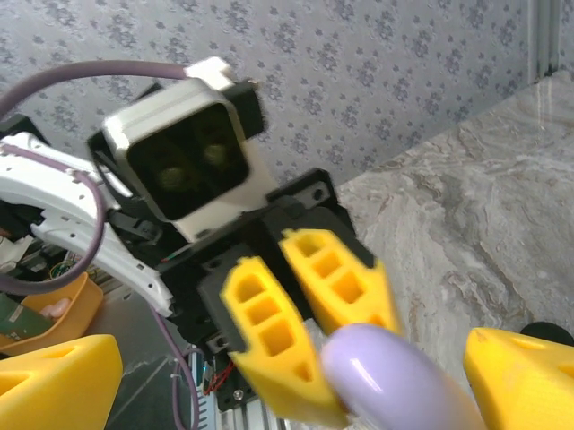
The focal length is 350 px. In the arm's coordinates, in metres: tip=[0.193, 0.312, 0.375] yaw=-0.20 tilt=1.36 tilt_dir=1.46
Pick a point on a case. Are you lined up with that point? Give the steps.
Case: pixel (395, 376)
Spot straight below the gripper: (315, 377)
Error right in the picture ≈ 0.024 m
Error up in the picture ≈ -0.012 m
Picture right, in the arm's axes = (cos(yaw), sin(yaw)) = (cos(-0.20), sin(-0.20)) = (0.980, -0.199)
Picture up, in the arm's axes = (-sin(yaw), cos(yaw)) = (0.199, 0.980)
Move = error right × picture right + error up × picture up = 0.024 × (0.980, -0.199) + (-0.012) × (0.199, 0.980) = (0.021, -0.017) m
New position = tip + move = (0.193, 0.312) + (0.021, -0.017) = (0.214, 0.295) m
Length of the move = √(0.021² + (-0.017)²) = 0.027 m
Lined up (within 0.02 m)? 0.027 ≥ 0.02, so no
